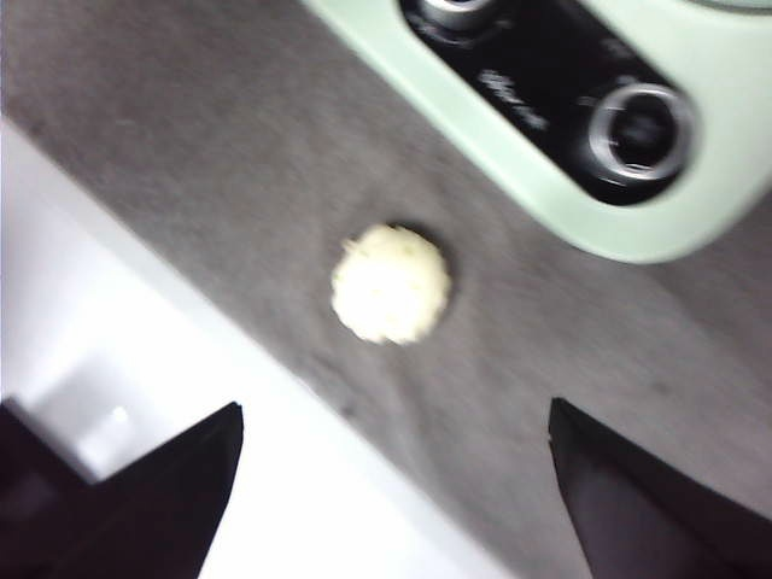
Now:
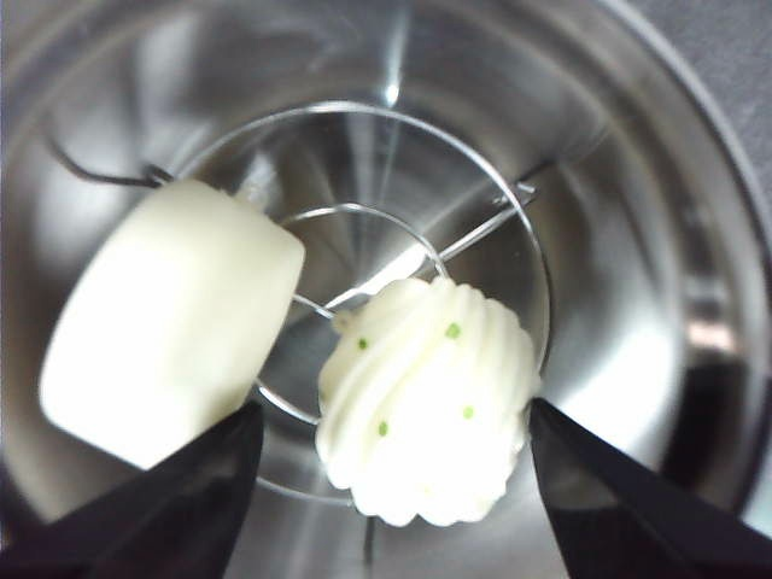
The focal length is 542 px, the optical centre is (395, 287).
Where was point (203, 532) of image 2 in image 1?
on the gripper
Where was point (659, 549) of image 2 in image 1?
on the gripper
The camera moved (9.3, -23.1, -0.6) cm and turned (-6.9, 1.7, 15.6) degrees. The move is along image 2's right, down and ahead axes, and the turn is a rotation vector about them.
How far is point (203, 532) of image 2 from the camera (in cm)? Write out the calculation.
Same point in image 1: it moves with the camera, so can't triangulate
Depth ~ 9.3 cm
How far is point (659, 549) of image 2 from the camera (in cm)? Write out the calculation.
Same point in image 1: it moves with the camera, so can't triangulate
Depth ~ 7.3 cm
